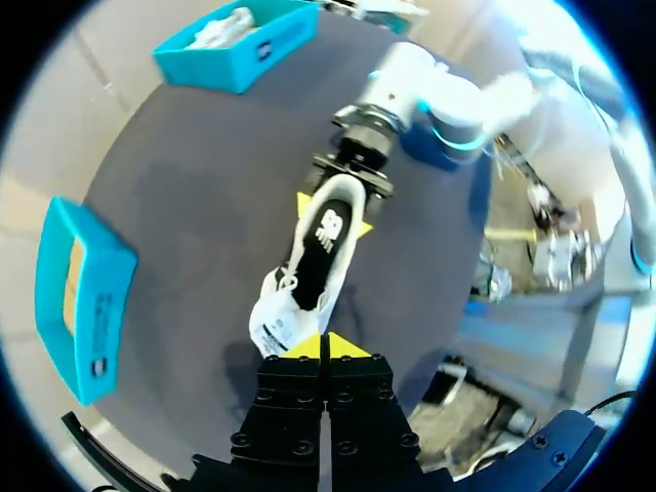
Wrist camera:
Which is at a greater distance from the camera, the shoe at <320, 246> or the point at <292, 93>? point at <292, 93>
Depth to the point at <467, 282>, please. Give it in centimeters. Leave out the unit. 38.4
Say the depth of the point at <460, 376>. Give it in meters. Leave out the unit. 0.787
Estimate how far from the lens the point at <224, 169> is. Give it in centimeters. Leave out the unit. 34.9
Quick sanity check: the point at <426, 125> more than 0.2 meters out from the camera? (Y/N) Y.
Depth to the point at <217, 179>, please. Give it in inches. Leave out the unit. 13.6
